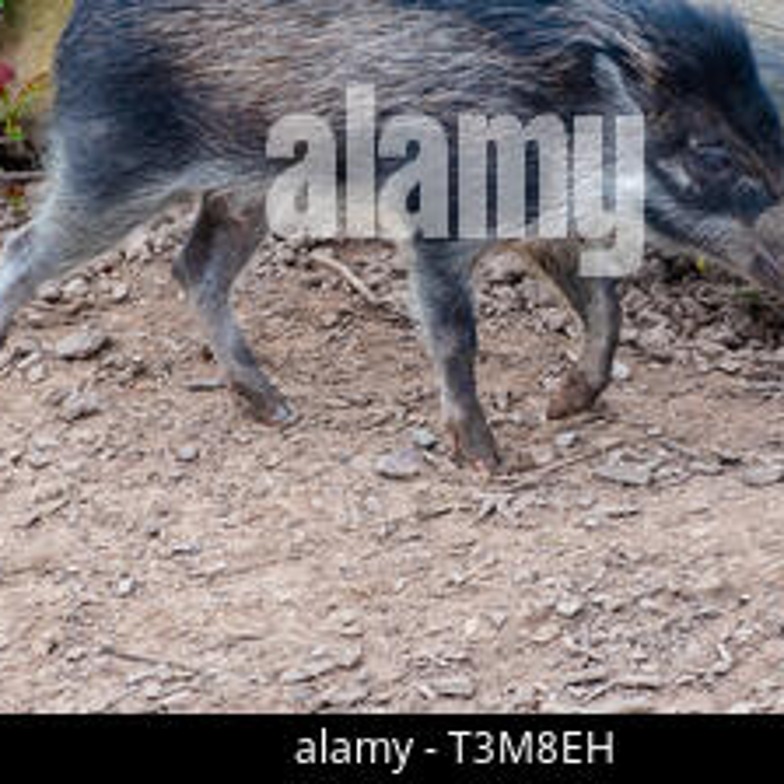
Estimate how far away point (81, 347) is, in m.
5.12
